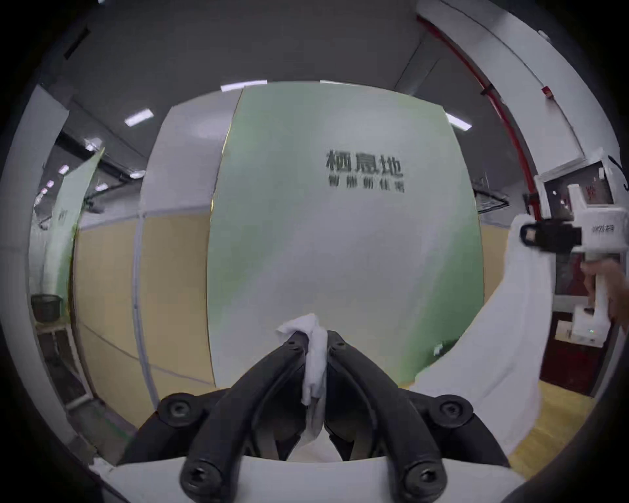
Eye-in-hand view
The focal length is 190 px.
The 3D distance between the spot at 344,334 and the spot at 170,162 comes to 1.033 meters.
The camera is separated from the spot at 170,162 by 0.636 meters.
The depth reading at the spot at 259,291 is 0.568 meters.
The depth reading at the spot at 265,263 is 0.581 meters.
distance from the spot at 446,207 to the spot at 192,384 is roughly 1.260 meters
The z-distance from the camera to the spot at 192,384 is 0.509 meters.
